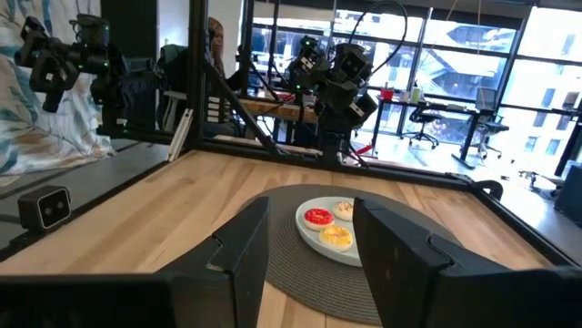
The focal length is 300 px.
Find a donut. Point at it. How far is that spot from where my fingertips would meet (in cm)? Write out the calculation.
Where the fingertips would meet: pixel (317, 213), depth ≈ 10.9 cm
Donut: pixel (318, 218), depth ≈ 46.7 cm
Ahead = object depth - fingertip depth = 46.7 - 10.9 = 35.8 cm
Right of the fingertips ≈ 3.7 cm
Down from the fingertips ≈ 6.9 cm
Straight-line distance = sqrt(ahead^2 + right^2 + down^2) = sqrt(35.8^2 + 3.7^2 + 6.9^2) = 36.6 cm
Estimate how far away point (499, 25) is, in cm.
385.2
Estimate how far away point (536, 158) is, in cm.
382.3
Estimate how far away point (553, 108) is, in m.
3.806
